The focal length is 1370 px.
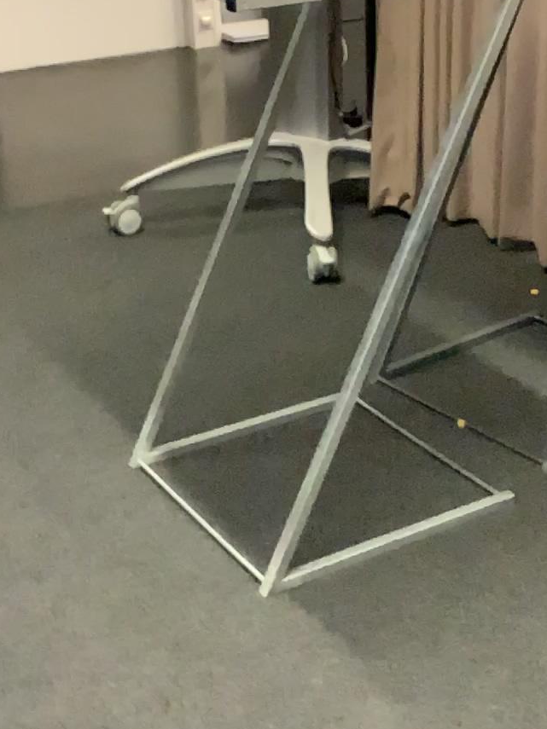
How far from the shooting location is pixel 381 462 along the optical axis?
295cm

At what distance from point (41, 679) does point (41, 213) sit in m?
2.47

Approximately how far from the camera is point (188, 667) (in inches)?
92.7

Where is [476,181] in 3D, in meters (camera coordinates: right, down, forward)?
(0.61, -0.55, 4.04)

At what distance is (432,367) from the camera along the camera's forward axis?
11.0 ft

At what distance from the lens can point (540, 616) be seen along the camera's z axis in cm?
244

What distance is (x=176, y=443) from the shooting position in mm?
3022

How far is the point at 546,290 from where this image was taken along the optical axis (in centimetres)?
376

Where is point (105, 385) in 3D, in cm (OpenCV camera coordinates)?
(-41, 5, 333)

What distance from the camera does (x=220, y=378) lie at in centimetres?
331

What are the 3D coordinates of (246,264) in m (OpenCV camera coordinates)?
(-0.08, -0.30, 4.02)

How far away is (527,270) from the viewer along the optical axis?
389cm

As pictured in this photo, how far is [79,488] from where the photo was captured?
290cm
